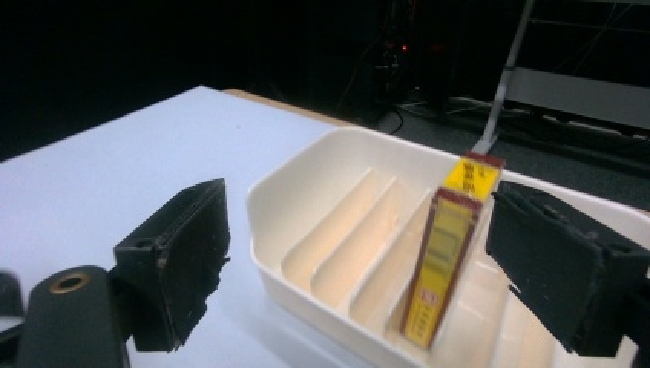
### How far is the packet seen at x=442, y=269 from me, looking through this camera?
The camera is separated from the packet seen at x=442, y=269 by 7.1 inches.

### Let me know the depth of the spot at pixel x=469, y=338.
From the lens, the spot at pixel x=469, y=338 is about 9.1 inches away.

